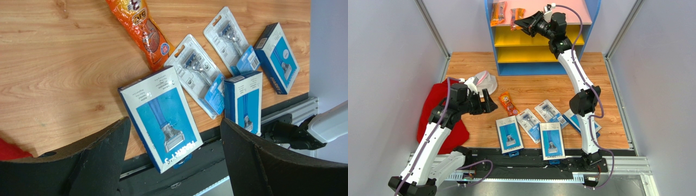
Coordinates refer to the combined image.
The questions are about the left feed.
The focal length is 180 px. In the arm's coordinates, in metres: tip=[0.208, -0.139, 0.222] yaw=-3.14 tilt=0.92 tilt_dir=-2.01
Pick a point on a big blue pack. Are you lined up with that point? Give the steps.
Big blue pack: at (166, 118)
Spot straight below the gripper: (125, 103)
Offset right in the image ≈ 0.082 m
Offset up in the image ≈ -0.034 m
Image right, in the arm's axes = (cos(yaw), sin(yaw)) = (cos(-3.14), sin(-3.14)) = (-1.000, -0.002)
Image up, in the arm's axes = (-sin(yaw), cos(yaw)) = (0.002, -1.000)
Move = offset right × image right + offset up × image up = 0.082 × (-1.000, -0.002) + (-0.034) × (0.002, -1.000) = (-0.082, 0.034) m
Target = tip + move = (0.208, -0.139) + (-0.082, 0.034) = (0.126, -0.105) m
Distance to move = √((-0.082)² + 0.034²) = 0.089 m
Lined up (within 0.02 m)? 0.089 ≥ 0.02, so no
